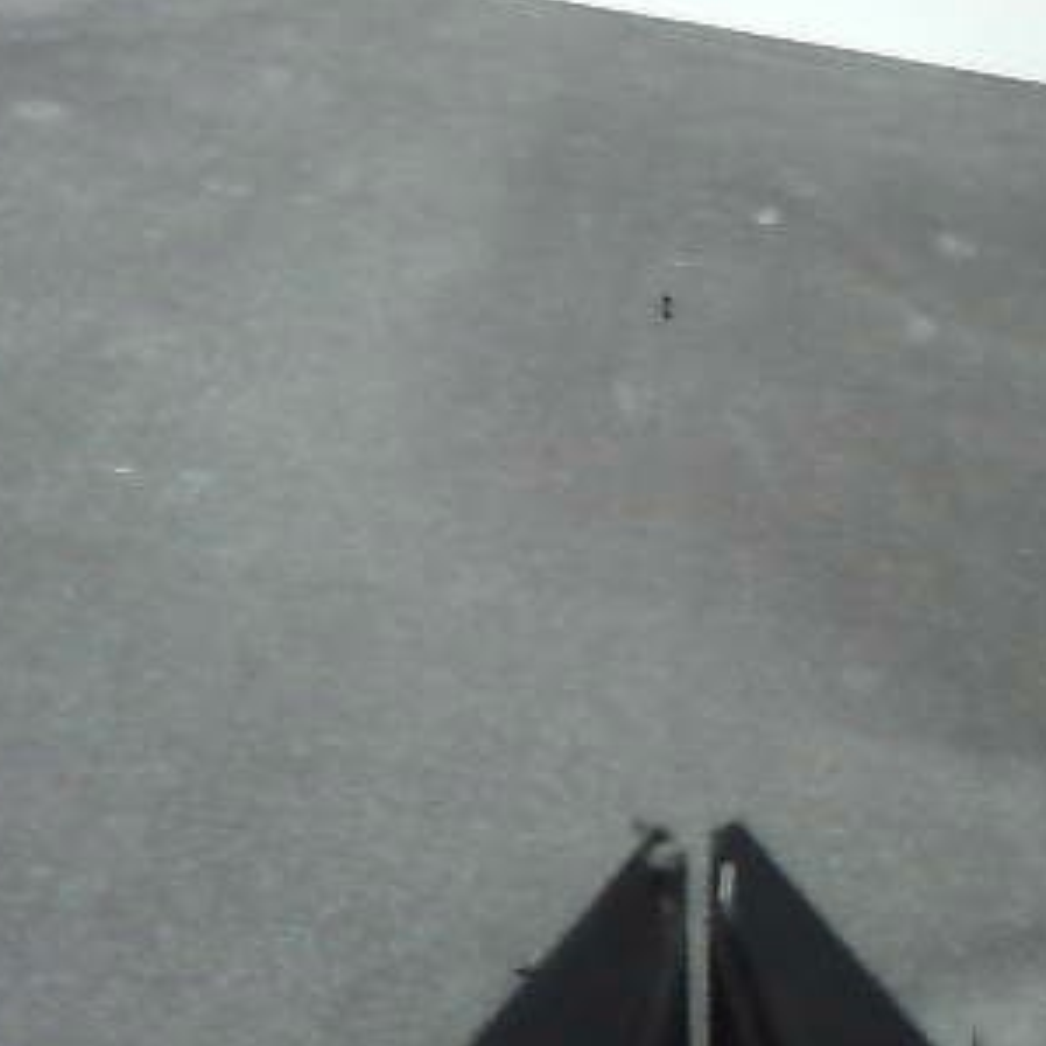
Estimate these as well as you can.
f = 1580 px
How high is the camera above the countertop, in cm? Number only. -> 20.7
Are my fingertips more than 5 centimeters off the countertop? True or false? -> True
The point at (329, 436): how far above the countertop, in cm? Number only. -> 0.0
